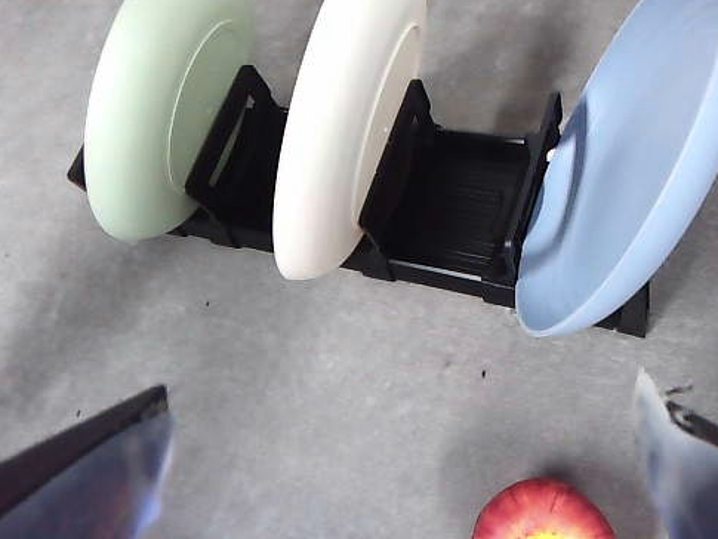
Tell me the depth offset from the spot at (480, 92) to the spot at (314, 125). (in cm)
-19.7 cm
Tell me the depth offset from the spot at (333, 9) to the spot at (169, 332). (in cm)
20.5 cm
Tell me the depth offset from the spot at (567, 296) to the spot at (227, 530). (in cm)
10.1 cm
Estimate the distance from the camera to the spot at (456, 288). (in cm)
42.8 cm
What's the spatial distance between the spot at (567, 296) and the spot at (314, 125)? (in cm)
14.6 cm
